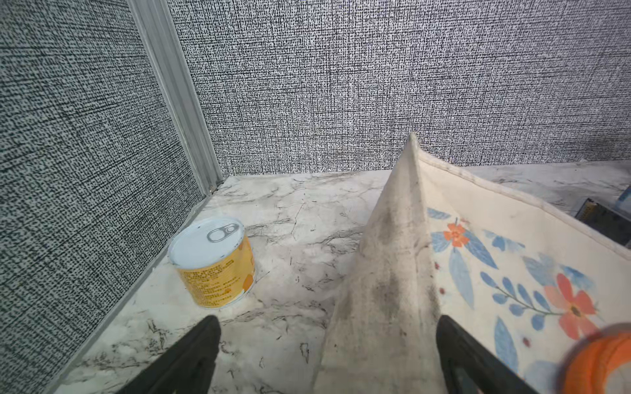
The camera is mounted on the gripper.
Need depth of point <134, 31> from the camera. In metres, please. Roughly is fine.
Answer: 0.35 m.
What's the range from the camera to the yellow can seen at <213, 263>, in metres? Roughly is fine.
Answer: 0.20 m.
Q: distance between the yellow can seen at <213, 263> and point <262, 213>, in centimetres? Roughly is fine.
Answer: 16 cm.
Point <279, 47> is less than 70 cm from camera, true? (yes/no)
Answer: Yes.
